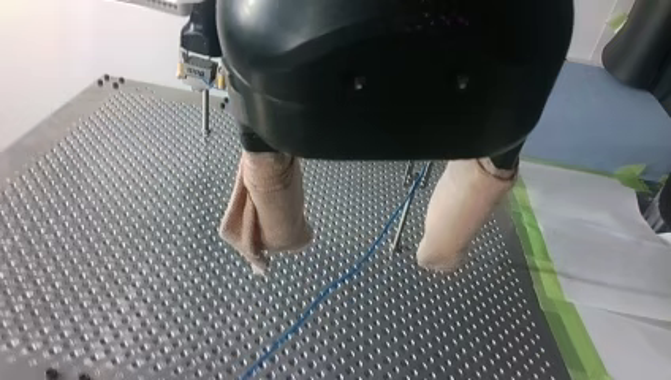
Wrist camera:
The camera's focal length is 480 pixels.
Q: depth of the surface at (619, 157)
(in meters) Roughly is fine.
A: 1.08 meters
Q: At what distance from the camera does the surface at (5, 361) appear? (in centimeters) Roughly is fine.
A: 45 centimeters
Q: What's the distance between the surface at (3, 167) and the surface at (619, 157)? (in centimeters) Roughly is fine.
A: 117 centimeters
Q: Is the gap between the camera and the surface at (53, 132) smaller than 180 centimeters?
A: Yes
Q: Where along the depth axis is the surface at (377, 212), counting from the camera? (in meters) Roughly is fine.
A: 0.76 meters
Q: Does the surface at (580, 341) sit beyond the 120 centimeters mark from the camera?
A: No
